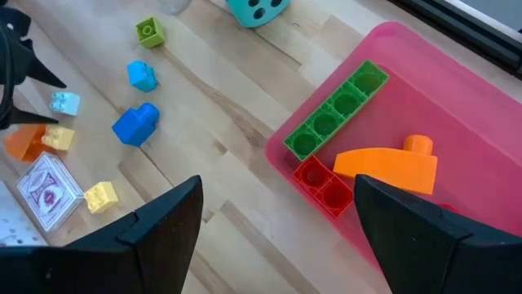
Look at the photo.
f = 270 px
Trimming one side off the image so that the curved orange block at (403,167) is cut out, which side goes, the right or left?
right
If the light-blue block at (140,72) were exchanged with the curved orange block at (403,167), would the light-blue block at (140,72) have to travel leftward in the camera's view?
no
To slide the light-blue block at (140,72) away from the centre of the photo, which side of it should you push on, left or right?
right
